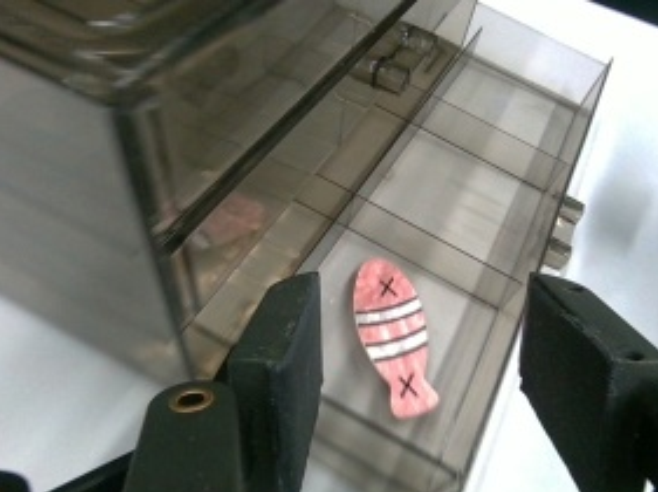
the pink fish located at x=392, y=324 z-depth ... 16 cm
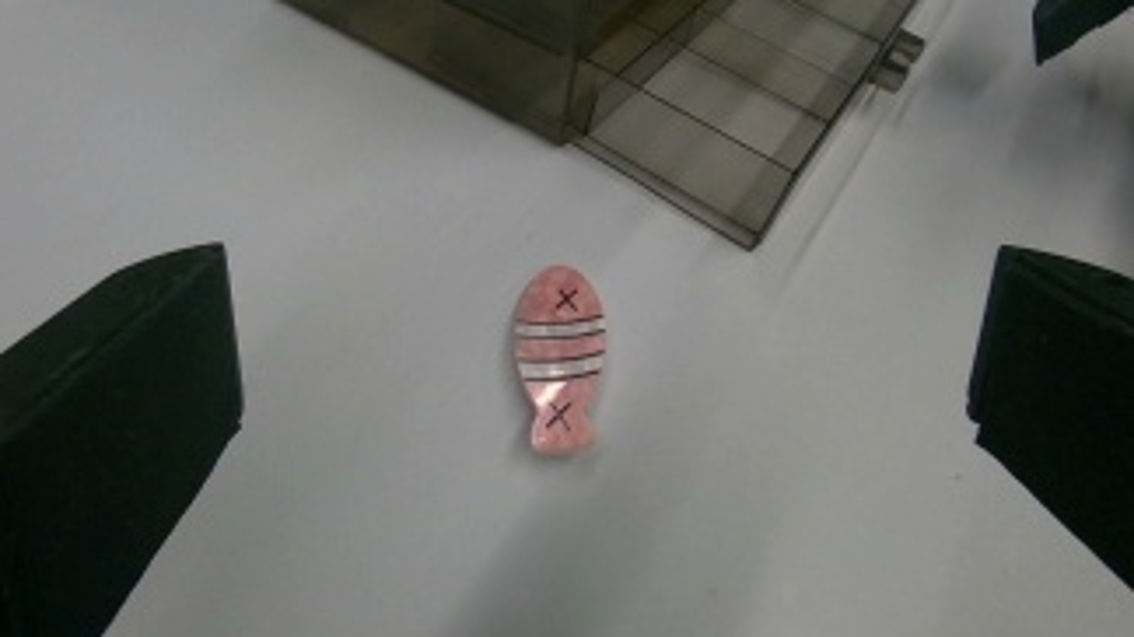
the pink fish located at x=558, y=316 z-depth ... 20 cm
